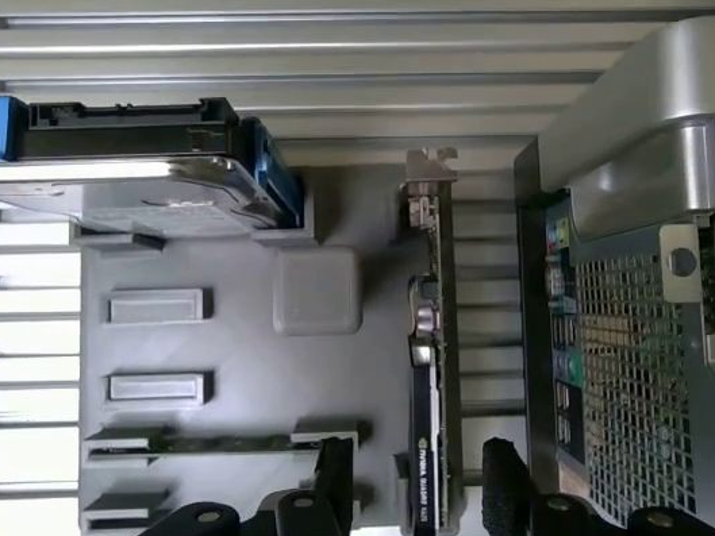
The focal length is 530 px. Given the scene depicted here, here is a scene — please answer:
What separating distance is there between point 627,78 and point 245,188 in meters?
0.14

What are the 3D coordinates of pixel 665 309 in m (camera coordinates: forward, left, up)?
(0.180, -0.107, -0.014)

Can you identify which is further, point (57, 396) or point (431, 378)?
point (57, 396)

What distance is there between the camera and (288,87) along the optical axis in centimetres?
32.6

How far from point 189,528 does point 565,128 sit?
0.21 m

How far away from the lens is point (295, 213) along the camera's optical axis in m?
0.28

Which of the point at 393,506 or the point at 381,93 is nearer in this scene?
the point at 393,506

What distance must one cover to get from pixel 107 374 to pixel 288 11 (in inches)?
9.59

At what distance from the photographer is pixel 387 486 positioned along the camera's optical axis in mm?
304

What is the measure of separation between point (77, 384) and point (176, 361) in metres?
0.06

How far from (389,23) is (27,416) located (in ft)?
1.06

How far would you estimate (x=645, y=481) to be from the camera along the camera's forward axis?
19.8cm

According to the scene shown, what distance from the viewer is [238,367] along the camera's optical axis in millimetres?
309

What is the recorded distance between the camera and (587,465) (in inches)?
9.97

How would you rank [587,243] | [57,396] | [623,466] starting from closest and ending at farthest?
[623,466]
[587,243]
[57,396]

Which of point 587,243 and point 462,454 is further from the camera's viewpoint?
point 462,454

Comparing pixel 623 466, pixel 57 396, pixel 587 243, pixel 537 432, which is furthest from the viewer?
pixel 57 396

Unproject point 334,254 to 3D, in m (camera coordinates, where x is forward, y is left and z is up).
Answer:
(0.171, 0.007, 0.004)

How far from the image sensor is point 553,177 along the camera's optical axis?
24.7cm

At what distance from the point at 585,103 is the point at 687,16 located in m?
0.19

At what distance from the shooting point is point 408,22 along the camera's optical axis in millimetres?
327

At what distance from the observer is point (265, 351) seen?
0.31m

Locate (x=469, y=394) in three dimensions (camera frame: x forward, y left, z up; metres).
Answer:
(0.313, -0.066, -0.075)
